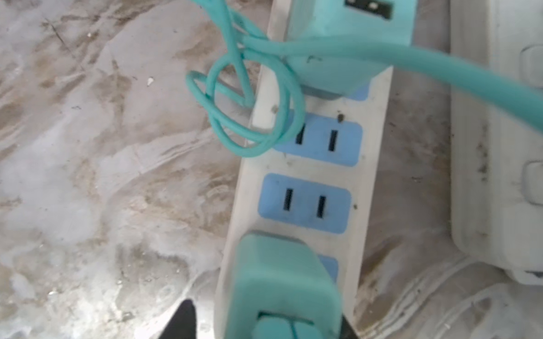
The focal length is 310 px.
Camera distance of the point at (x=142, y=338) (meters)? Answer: 0.143 meters
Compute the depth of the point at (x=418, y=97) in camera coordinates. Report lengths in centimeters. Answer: 15.0 centimeters
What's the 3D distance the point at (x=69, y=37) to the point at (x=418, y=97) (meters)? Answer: 0.169 meters
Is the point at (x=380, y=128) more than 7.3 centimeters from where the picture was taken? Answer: yes
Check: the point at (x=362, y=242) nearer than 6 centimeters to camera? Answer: no
